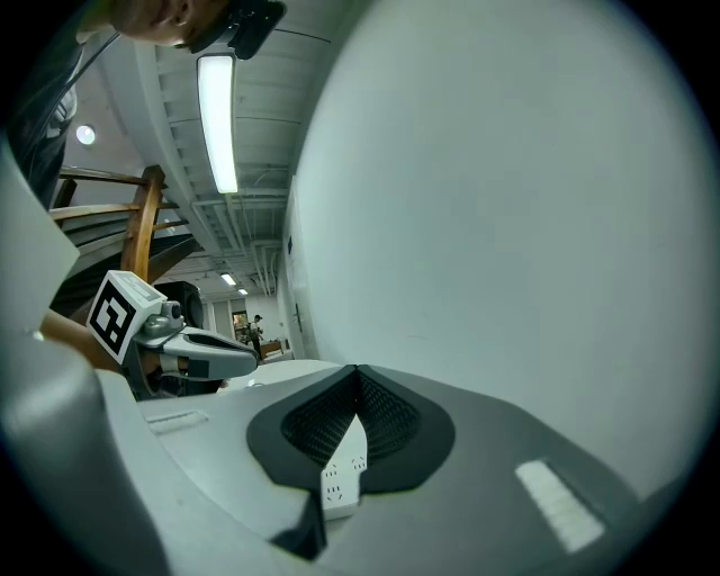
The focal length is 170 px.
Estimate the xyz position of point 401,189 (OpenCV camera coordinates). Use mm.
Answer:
(86, -192, 316)

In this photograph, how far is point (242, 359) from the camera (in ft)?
0.502

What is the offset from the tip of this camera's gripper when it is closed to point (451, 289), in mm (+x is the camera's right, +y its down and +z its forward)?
(156, -44, 147)

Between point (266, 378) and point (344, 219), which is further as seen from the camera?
point (266, 378)

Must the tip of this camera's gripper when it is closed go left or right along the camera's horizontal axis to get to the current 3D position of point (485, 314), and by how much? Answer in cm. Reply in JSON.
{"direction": "right", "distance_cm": 18.6}

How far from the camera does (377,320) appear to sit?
1.503 ft

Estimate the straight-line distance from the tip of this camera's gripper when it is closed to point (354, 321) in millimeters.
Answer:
475

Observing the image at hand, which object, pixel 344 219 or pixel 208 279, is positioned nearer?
pixel 344 219

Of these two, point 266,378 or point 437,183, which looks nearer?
point 437,183

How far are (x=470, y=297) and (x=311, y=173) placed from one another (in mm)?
979

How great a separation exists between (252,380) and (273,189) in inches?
66.63

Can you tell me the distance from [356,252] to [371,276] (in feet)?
0.339

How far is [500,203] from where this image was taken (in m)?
0.168

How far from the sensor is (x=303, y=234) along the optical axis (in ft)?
3.584

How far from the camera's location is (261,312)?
4079 millimetres

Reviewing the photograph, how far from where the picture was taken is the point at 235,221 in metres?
1.731

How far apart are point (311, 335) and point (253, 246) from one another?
192.3cm

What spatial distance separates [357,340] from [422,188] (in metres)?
0.496

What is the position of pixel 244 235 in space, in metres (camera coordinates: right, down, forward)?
(-1.802, -0.761, 2.343)

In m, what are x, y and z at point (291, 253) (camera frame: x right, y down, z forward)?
(-0.680, -0.307, 1.648)

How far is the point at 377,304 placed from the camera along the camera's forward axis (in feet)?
1.473

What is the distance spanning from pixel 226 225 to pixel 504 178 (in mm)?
2578

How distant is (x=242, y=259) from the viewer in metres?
3.002

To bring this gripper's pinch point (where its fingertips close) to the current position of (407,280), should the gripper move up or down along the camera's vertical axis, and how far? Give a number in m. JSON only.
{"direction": "up", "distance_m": 0.060}

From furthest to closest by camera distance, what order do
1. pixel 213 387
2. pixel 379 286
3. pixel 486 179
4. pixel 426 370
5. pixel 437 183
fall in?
pixel 379 286
pixel 426 370
pixel 437 183
pixel 486 179
pixel 213 387

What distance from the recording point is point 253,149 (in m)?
1.137

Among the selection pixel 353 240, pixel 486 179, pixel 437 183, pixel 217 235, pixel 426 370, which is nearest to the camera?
pixel 486 179
